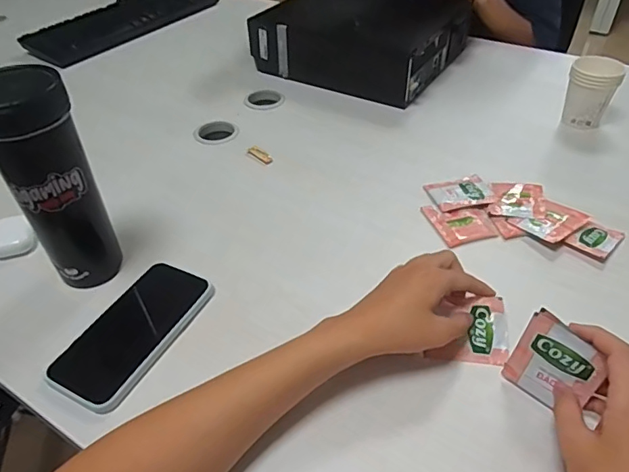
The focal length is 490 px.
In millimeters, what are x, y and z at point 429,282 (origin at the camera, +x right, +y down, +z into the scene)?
(101, 41, 435)

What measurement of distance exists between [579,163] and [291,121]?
1.415ft

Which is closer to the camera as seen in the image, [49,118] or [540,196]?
[49,118]

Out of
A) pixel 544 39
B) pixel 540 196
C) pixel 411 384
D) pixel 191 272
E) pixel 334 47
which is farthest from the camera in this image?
pixel 544 39

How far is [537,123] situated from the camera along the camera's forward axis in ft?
2.490

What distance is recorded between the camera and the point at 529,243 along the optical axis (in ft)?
1.843

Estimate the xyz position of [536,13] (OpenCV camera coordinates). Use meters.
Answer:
(0.442, -0.444, 0.986)

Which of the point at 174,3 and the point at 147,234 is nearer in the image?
the point at 147,234

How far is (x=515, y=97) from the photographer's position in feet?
2.672

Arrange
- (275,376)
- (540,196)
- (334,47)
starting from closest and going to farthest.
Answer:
1. (275,376)
2. (540,196)
3. (334,47)

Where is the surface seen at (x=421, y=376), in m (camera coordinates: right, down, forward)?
(0.097, 0.127, 0.449)

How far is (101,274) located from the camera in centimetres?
53.7

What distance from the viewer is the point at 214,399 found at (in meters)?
0.368

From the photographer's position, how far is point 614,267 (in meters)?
0.537

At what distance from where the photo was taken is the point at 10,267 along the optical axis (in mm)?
562

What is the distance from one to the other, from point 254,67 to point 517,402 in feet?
2.379

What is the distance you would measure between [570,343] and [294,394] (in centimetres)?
22.0

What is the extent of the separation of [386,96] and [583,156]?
307mm

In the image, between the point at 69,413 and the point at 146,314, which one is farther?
the point at 146,314

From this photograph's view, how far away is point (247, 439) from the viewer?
1.230 ft

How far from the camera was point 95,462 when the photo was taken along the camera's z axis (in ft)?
1.084

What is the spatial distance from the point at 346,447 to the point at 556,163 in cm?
52.0

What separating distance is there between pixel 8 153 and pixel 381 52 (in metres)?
0.570
